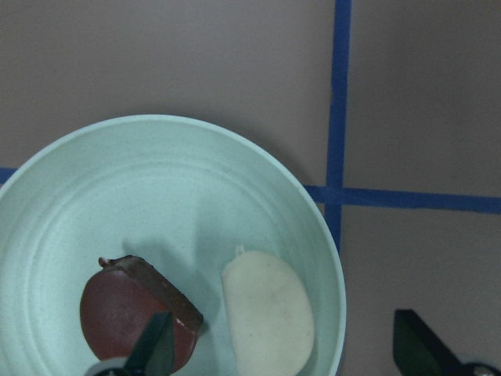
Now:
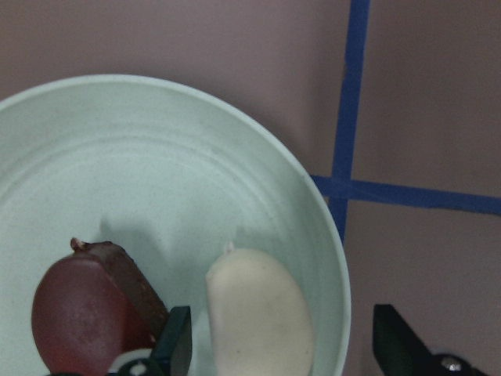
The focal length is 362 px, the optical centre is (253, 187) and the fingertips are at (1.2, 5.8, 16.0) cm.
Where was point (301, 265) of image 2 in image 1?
[303, 262]
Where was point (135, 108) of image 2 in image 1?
[158, 139]
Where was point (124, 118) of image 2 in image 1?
[150, 148]
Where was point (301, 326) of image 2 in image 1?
[302, 312]
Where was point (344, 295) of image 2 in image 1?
[338, 286]
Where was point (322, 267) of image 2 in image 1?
[320, 263]
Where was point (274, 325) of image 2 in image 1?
[280, 312]
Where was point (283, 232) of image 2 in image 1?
[286, 235]
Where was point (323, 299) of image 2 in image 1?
[323, 290]
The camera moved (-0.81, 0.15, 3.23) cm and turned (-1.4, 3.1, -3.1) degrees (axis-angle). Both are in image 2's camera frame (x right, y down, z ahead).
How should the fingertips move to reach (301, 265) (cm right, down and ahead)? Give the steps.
In image 1: (303, 262)
Lens distortion: small
With the camera's turn undone = (303, 262) rotated by (1.4, -3.1, 3.1) degrees = (279, 254)
Disparity in x = 279 − 301 = -22 px
Pixels from centre = 279 − 253 = 26 px
Depth = (focal length × move right − pixels from centre × move ahead) ÷ disparity = (362 × (-0.81) − 26 × 3.23) ÷ (-22) = (-293.22 − 83.98) ÷ (-22) = -377.2 ÷ (-22) = 17.1 cm
Right of the camera = (x − centre x) × depth ÷ focal length = (301 − 253) × 17.1 ÷ 362 = 2.3 cm
Down from the camera = (y − centre y) × depth ÷ focal length = (265 − 187) × 17.1 ÷ 362 = 3.7 cm
Offset = (right, down, depth) − fingertips = (2.3, 3.7, 17.1) − (1.2, 5.8, 16.0) = (1.1, -2.1, 1.1) cm
Is that point where the fingertips would close? no
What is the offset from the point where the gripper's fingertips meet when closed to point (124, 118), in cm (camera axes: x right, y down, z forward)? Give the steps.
In image 1: (150, 148)
Lens distortion: small
With the camera's turn undone = (150, 148) rotated by (1.4, -3.1, 3.1) degrees = (131, 132)
Disparity in y = 132 − 118 = 14 px
Pixels from centre = 132 − 187 = -55 px
Depth = (focal length × move down − pixels from centre × move ahead) ÷ disparity = (362 × 0.15 − (-55) × 3.23) ÷ 14 = (54.3 − (-177.65)) ÷ 14 = 231.95 ÷ 14 = 16.6 cm
Right of the camera = (x − centre x) × depth ÷ focal length = (124 − 253) × 16.6 ÷ 362 = -5.9 cm
Down from the camera = (y − centre y) × depth ÷ focal length = (118 − 187) × 16.6 ÷ 362 = -3.2 cm
Offset = (right, down, depth) − fingertips = (-5.9, -3.2, 16.6) − (1.2, 5.8, 16.0) = (-7.1, -9.0, 0.6) cm
Is that point where the fingertips would close? no
